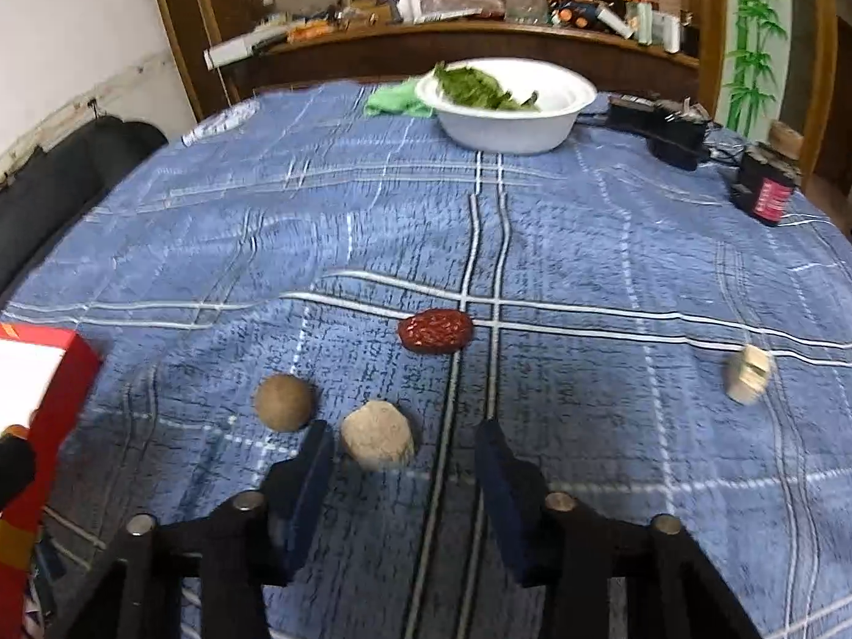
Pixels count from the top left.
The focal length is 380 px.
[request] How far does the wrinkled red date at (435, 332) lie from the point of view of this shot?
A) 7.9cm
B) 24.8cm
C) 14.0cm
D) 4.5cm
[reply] C
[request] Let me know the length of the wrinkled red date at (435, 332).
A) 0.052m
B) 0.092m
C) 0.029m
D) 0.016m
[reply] C
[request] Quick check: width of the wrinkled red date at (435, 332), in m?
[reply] 0.017m
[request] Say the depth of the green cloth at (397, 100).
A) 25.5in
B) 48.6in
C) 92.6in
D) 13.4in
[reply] D
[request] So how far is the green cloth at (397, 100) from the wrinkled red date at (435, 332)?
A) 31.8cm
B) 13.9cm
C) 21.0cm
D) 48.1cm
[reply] A
